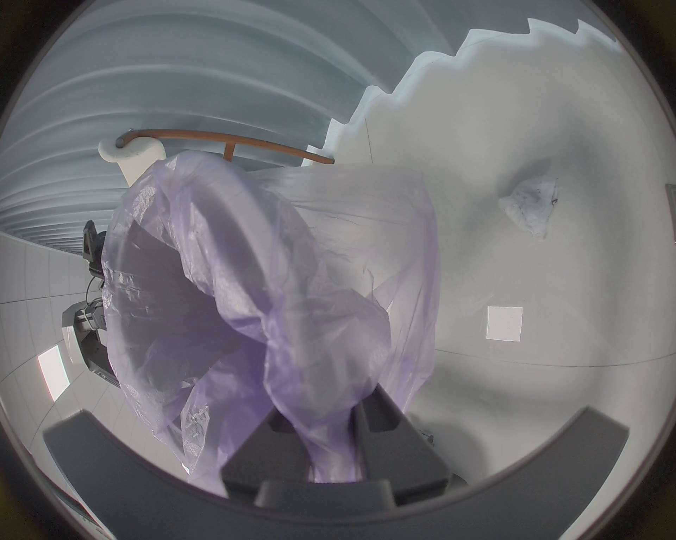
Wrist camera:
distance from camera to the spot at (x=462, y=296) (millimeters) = 350
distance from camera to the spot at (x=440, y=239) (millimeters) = 385
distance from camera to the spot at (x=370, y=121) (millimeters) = 502
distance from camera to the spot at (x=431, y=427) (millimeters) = 382
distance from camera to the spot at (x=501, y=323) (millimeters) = 281
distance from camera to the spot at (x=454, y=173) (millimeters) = 341
